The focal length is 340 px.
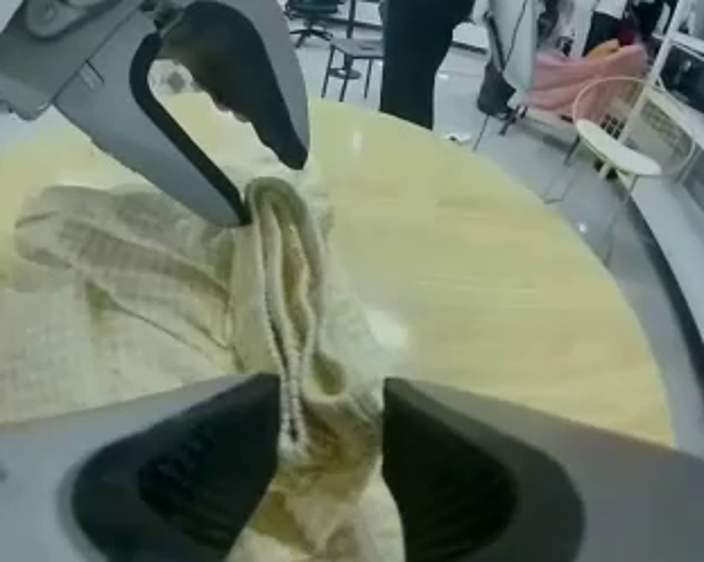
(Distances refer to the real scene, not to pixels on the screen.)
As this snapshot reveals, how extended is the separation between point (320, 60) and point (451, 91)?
1244mm

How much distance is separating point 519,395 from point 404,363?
64 millimetres

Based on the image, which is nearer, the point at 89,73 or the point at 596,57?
the point at 89,73

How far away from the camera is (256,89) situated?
0.464 feet

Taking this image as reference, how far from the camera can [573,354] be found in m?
0.19

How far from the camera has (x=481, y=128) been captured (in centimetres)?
221.0

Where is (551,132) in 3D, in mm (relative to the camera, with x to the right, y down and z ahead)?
(1624, -1120, 2344)

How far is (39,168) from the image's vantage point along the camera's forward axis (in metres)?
0.23

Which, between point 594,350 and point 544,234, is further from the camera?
point 544,234

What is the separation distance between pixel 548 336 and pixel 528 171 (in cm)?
210.5

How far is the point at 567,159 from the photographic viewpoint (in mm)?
2018

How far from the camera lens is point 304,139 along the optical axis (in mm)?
155

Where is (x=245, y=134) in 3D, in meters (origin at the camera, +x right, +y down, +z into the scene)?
(-0.105, -0.141, 0.301)

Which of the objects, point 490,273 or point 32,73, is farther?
point 490,273

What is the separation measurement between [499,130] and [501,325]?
99.24 inches

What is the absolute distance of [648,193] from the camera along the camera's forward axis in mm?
1605

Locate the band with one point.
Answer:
(286, 291)

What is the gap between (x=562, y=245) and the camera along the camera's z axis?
260 millimetres
